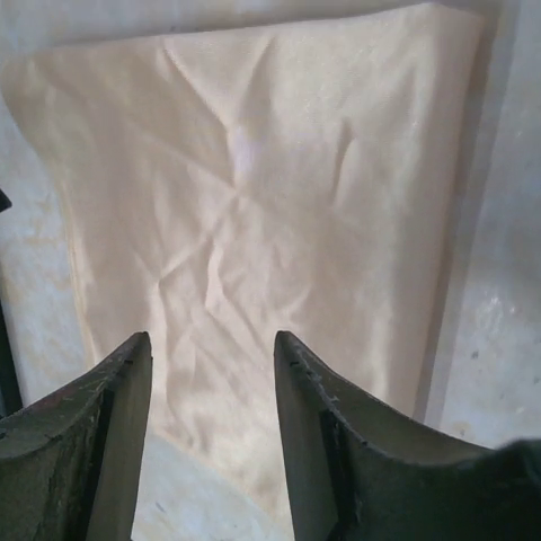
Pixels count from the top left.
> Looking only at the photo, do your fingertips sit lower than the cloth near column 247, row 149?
Yes.
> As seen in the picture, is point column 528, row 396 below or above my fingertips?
Below.
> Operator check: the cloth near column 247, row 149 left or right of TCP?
Right.
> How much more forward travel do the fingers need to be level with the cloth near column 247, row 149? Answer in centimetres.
About 9.3 cm.
